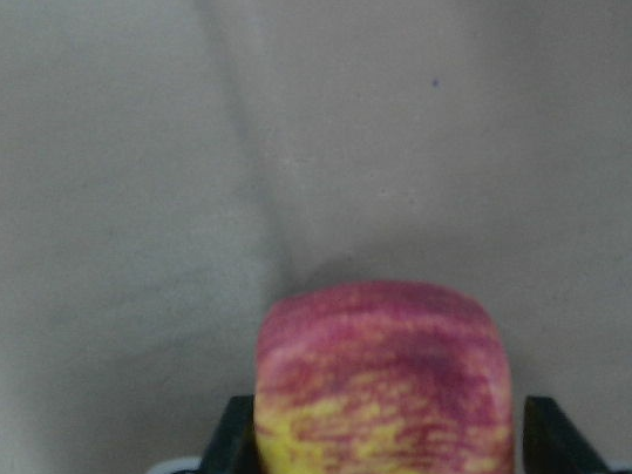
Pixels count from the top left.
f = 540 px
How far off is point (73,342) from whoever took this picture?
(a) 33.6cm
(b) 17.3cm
(b)
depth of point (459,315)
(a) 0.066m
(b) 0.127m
(b)
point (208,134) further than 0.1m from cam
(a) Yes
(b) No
(a)
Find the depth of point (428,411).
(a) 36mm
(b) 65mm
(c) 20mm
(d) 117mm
(d)
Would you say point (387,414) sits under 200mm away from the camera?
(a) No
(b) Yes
(b)
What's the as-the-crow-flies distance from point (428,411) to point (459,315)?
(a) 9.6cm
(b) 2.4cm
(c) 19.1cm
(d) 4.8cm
(b)
